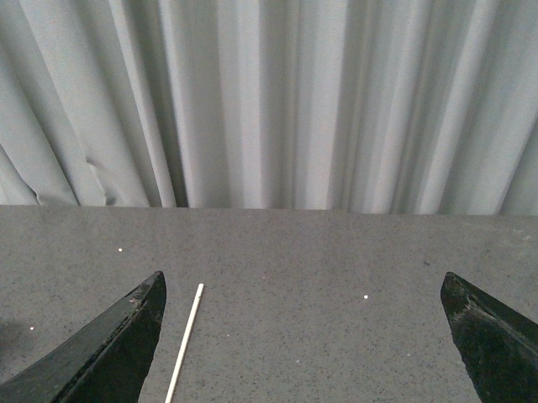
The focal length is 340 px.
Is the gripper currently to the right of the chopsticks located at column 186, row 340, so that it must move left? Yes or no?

Yes.

